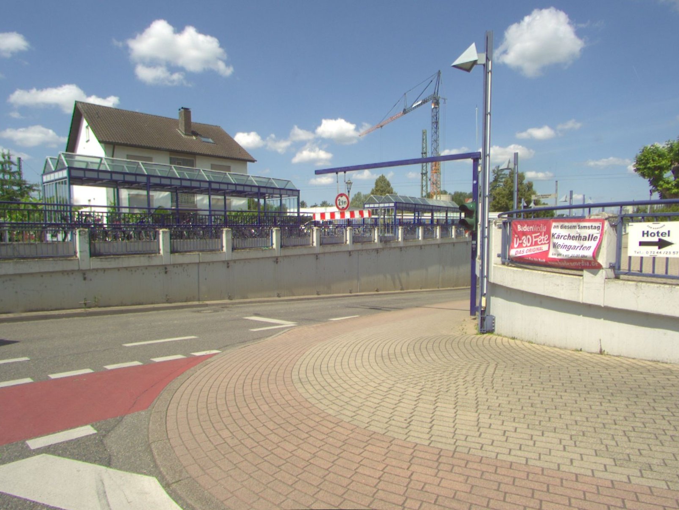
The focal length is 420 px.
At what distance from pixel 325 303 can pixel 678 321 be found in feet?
45.4

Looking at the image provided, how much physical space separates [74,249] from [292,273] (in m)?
8.89

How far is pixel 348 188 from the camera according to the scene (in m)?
30.5

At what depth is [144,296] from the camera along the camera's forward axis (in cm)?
1375

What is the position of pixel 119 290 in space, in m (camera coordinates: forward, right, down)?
(13.14, -7.03, 1.08)

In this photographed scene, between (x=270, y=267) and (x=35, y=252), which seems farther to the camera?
(x=270, y=267)

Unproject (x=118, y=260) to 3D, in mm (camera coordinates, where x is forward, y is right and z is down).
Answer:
(13000, -6957, 175)

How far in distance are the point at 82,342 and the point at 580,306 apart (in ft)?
28.6

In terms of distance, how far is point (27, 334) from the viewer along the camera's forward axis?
28.6 ft

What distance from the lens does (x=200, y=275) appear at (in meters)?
15.4

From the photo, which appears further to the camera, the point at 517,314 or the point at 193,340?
the point at 193,340

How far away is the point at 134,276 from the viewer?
13.5 meters

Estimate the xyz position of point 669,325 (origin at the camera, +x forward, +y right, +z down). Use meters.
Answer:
(4.97, 3.89, 0.80)

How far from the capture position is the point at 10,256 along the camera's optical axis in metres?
11.0

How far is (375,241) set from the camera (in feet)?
78.7

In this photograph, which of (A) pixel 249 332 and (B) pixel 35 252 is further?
(B) pixel 35 252

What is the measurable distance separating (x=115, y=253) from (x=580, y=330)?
12.8m

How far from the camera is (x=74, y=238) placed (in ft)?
39.8

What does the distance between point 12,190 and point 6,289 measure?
41.6 m

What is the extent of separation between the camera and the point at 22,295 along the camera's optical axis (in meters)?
11.2

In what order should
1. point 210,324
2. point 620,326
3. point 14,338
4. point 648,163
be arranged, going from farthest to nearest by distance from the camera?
point 648,163 → point 210,324 → point 14,338 → point 620,326

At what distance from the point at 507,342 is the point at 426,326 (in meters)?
3.41

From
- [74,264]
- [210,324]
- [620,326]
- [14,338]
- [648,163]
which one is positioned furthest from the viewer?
[648,163]
